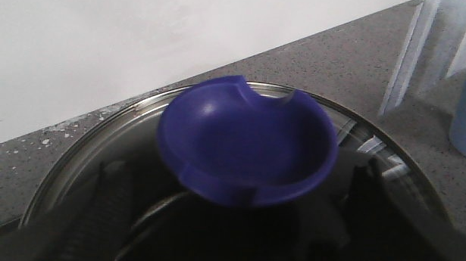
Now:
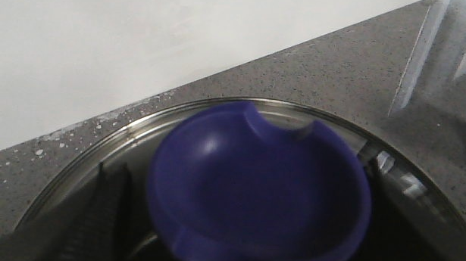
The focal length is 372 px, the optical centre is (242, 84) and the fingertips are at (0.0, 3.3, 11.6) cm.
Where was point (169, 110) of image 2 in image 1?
[171, 92]
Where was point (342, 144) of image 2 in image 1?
[318, 107]
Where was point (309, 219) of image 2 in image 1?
[288, 162]
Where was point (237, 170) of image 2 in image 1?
[229, 128]
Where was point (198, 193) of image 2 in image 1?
[197, 144]
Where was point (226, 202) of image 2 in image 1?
[221, 151]
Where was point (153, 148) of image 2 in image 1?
[157, 121]
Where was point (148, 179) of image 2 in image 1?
[158, 131]
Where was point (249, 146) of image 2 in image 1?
[240, 110]
